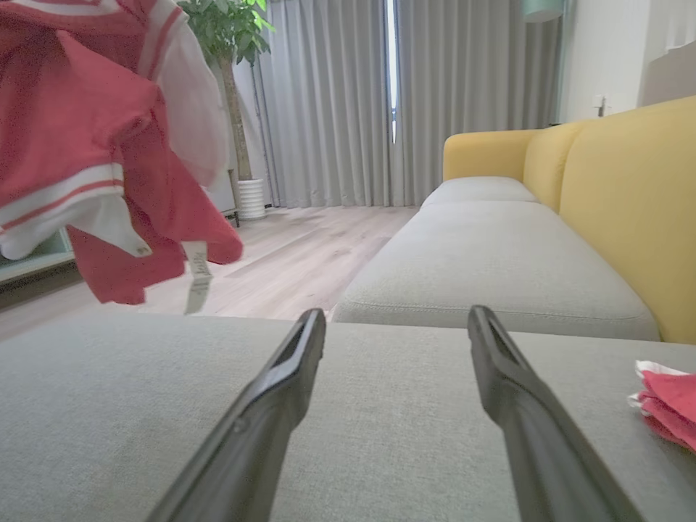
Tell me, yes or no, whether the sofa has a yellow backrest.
Yes, it does
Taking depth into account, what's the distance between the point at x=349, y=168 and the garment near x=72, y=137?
3826 mm
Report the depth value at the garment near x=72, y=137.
227 mm
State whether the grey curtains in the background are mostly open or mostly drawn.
Mostly drawn, with a narrow gap
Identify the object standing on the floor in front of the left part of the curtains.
It is a leafy potted plant in a white pot.
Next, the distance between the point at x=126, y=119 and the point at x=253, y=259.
2049 mm
